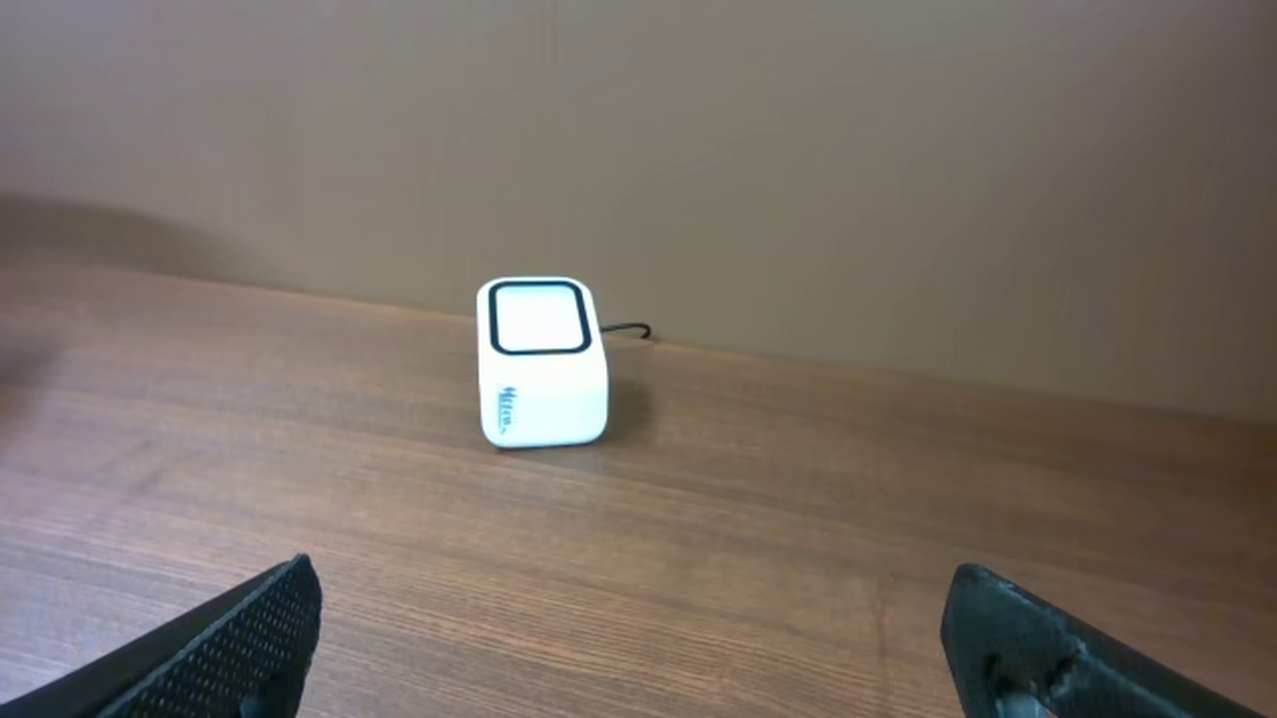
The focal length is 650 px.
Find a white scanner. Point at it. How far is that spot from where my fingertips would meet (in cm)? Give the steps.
Where the fingertips would meet: pixel (631, 594), depth: about 9.5 cm
White scanner: pixel (543, 361), depth: about 44.8 cm
Ahead = object depth - fingertip depth = 44.8 - 9.5 = 35.3 cm
Right of the fingertips: about -6.1 cm
Down from the fingertips: about -3.1 cm
Total distance = sqrt(ahead^2 + right^2 + down^2) = sqrt(35.3^2 + (-6.1)^2 + (-3.1)^2) = 36.0 cm
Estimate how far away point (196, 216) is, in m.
0.70
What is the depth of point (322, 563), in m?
0.35
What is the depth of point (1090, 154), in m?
0.50
